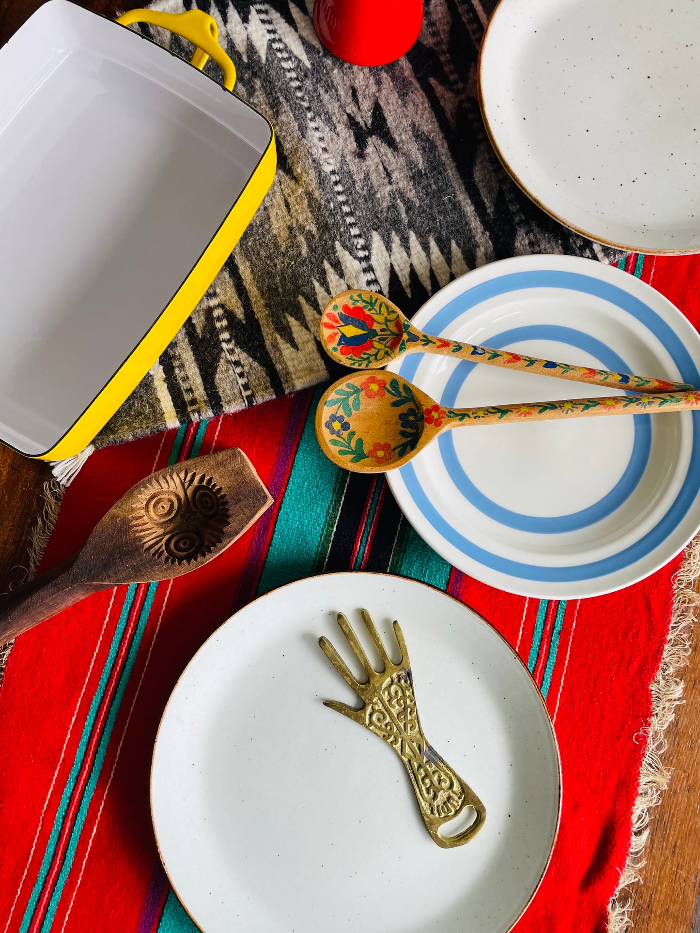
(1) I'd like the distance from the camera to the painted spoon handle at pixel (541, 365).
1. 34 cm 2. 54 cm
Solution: 2.
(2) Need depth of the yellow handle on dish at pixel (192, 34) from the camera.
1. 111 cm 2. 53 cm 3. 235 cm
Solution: 2.
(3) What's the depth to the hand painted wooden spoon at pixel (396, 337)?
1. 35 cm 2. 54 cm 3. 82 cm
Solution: 2.
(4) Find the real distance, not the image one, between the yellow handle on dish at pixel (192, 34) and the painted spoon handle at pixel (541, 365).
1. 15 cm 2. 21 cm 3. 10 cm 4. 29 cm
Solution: 4.
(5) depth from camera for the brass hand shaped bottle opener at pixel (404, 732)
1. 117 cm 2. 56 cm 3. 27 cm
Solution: 2.
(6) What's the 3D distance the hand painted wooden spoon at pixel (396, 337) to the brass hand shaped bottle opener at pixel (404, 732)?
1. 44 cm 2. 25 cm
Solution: 2.
